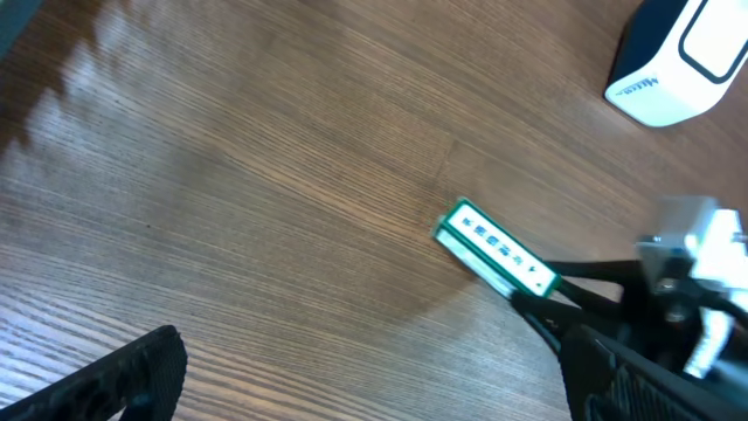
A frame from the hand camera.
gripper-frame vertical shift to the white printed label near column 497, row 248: down 7.6cm
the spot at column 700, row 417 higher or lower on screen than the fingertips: lower
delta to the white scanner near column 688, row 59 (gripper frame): right 27.5cm, up 4.7cm and forward 28.6cm
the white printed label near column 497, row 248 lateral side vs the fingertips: right
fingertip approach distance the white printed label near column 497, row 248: 16.9cm
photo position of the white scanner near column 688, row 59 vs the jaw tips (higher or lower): higher
